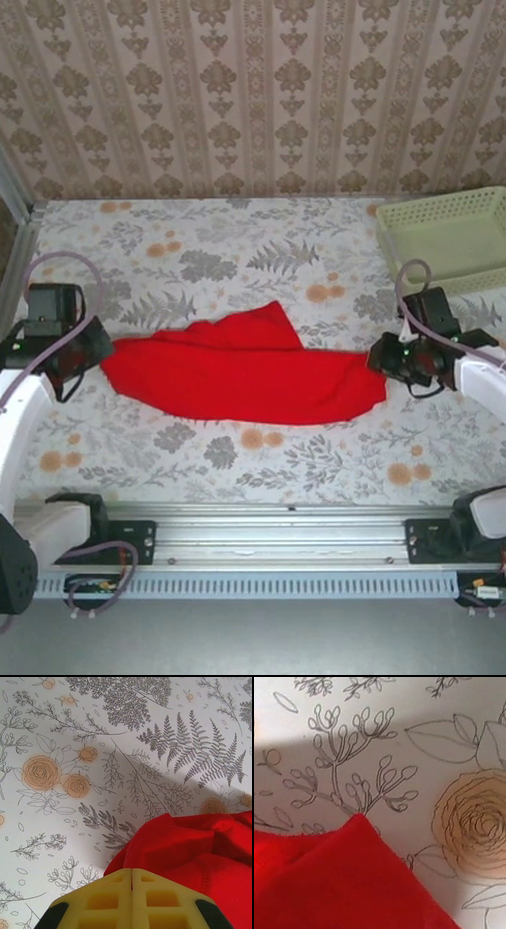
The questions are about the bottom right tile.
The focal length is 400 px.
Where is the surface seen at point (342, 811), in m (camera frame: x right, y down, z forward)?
(-0.015, 0.004, 0.160)

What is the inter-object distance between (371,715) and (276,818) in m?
0.059

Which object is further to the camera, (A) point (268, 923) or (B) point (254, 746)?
(B) point (254, 746)

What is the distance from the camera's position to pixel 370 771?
156 mm

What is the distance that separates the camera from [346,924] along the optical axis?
3.56 inches

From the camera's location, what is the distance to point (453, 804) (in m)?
0.148

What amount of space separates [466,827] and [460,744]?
0.095ft

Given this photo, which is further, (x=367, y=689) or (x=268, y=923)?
(x=367, y=689)

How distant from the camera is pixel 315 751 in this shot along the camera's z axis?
0.161 metres

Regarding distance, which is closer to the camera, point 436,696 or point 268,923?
point 268,923

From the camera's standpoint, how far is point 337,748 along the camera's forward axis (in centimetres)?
15.9

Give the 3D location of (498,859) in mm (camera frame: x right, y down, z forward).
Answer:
(40, 20, 145)

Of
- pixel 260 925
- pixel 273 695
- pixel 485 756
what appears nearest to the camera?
pixel 260 925

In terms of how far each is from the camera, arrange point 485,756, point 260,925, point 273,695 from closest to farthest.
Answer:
point 260,925 → point 485,756 → point 273,695

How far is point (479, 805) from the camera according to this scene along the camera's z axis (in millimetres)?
145

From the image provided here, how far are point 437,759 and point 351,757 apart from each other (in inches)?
1.28

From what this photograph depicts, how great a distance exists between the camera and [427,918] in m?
0.112

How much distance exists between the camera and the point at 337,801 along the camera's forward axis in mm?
160

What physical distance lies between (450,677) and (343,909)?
9.2 cm

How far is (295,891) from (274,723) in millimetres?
95

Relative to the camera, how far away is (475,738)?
0.472 feet

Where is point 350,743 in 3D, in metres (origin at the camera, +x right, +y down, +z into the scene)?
(-0.012, -0.023, 0.157)

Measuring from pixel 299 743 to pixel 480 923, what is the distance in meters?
0.097
